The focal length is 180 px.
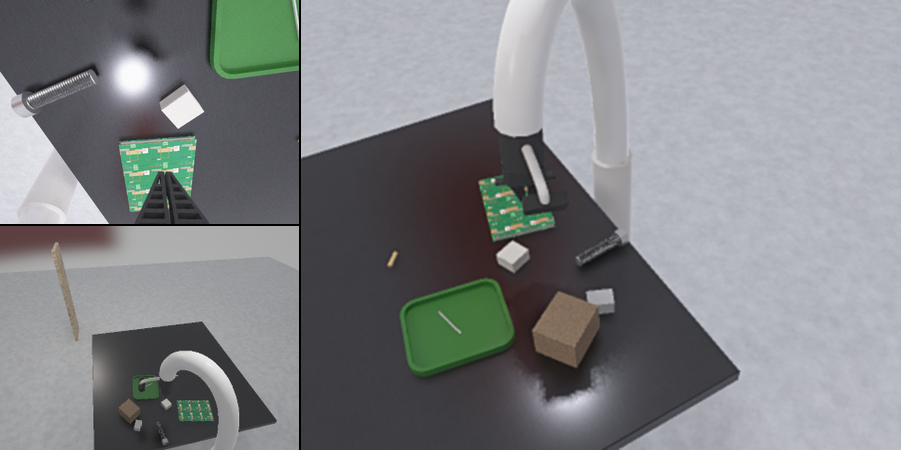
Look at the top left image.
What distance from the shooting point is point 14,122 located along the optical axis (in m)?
1.18

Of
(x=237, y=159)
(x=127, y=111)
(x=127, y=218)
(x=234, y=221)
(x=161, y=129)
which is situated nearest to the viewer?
(x=127, y=111)

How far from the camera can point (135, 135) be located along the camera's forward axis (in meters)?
0.29

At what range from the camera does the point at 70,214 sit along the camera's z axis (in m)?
1.71

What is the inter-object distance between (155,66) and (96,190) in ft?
0.87

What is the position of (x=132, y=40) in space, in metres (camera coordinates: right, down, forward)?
(-0.020, -0.086, 0.220)

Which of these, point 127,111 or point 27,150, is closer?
point 127,111

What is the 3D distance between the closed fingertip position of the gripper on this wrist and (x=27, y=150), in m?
1.47

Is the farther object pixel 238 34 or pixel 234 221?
pixel 234 221

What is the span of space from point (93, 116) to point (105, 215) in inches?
9.99

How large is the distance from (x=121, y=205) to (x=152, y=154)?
162 mm

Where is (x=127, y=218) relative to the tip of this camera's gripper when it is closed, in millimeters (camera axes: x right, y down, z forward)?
(-61, 192, 270)

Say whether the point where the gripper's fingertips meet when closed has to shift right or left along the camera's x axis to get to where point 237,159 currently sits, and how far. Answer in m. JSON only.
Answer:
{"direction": "right", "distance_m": 0.149}

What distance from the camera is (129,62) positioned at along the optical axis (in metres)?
0.23

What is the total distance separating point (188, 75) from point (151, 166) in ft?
0.55

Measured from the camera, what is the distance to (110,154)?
31.1 centimetres

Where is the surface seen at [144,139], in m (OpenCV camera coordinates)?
(-0.008, 0.045, 0.298)

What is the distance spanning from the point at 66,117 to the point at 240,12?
26.4cm

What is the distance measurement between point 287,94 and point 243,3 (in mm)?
154

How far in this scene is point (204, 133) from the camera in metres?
0.30

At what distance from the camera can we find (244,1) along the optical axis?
0.20 m

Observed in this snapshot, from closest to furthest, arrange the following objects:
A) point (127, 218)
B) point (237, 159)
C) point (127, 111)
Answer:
point (127, 111) → point (237, 159) → point (127, 218)

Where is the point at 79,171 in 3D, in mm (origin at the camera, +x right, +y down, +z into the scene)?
(-125, 106, 326)

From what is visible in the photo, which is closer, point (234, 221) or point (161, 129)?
point (161, 129)

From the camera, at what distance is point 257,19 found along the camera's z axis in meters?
0.21

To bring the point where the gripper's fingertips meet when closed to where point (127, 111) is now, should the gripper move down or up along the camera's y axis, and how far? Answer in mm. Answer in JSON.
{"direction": "up", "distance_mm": 48}

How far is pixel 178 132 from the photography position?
11.59 inches
